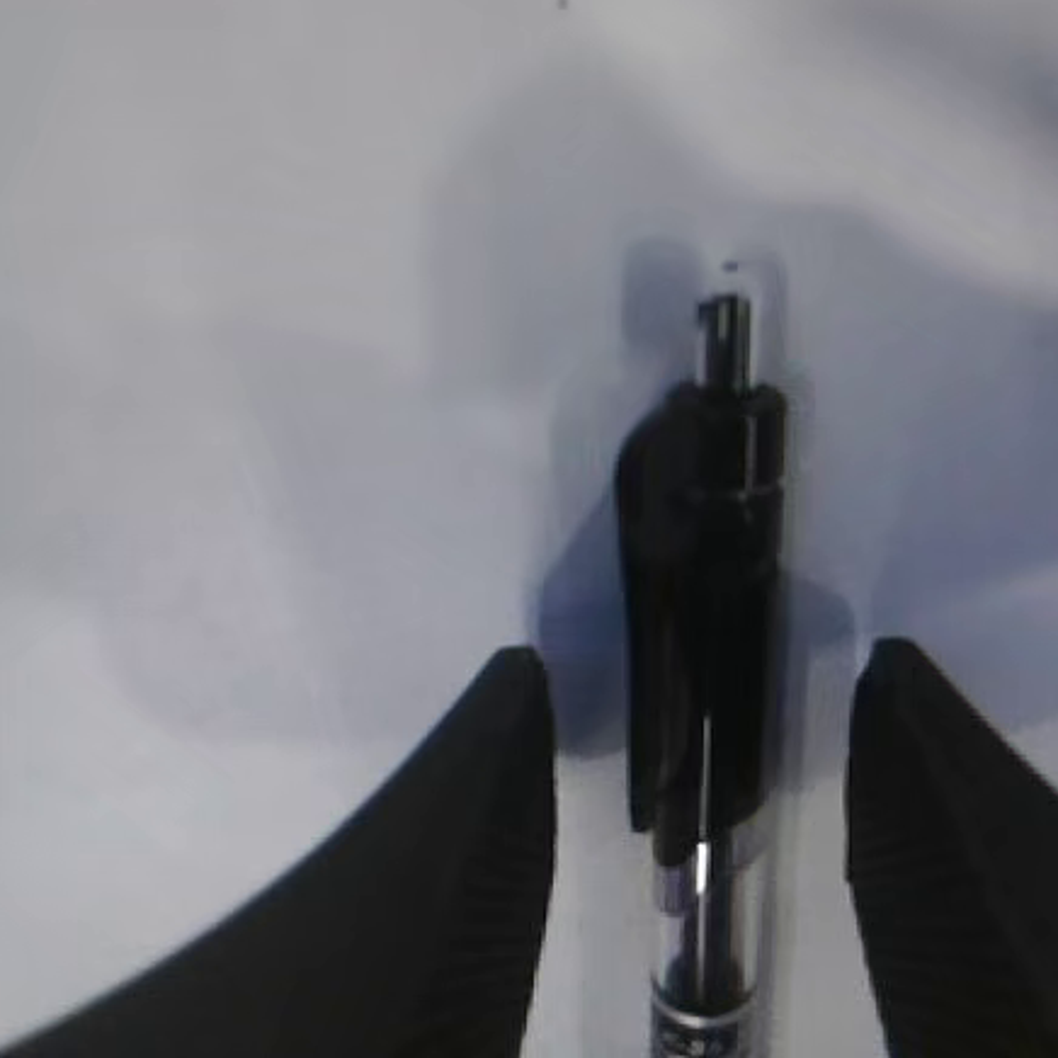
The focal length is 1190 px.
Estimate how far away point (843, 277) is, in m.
0.11
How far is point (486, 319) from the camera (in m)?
0.11
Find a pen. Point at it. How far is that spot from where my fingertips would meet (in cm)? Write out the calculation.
Where the fingertips would meet: pixel (690, 679), depth ≈ 12.1 cm
Pen: pixel (702, 469), depth ≈ 10.8 cm
Forward = object depth − fingertip depth = 10.8 − 12.1 = -1.3 cm
Right of the fingertips ≈ 0.1 cm
Down from the fingertips ≈ -2.2 cm
Total distance = √(forward² + right² + down²) = √((-1.3)² + 0.1² + (-2.2)²) = 2.6 cm
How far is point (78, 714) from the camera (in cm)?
12.8
